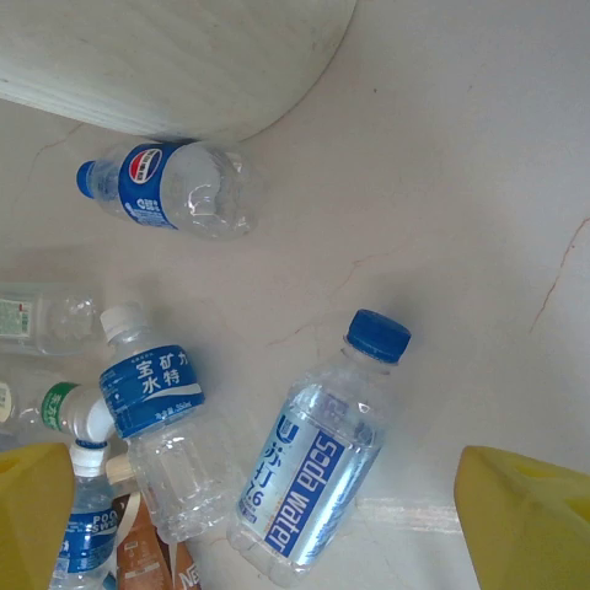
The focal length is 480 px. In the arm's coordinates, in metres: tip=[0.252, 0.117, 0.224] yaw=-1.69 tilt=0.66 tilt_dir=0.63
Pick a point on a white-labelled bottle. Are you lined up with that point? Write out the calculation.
White-labelled bottle: at (27, 318)
Where the gripper would land, going straight down: (432, 354)
Gap right in the picture ≈ -0.278 m
Gap up in the picture ≈ 0.016 m
Picture right, in the arm's axes = (cos(yaw), sin(yaw)) = (cos(-1.69), sin(-1.69)) = (-0.119, -0.993)
Picture up, in the arm's axes = (-sin(yaw), cos(yaw)) = (0.993, -0.119)
Move = gap right × picture right + gap up × picture up = -0.278 × (-0.119, -0.993) + 0.016 × (0.993, -0.119) = (0.049, 0.274) m
Target = tip + move = (0.252, 0.117) + (0.049, 0.274) = (0.301, 0.391) m
Length of the move = √(0.049² + 0.274²) = 0.278 m
Lined up (within 0.02 m)? 0.278 ≥ 0.02, so no
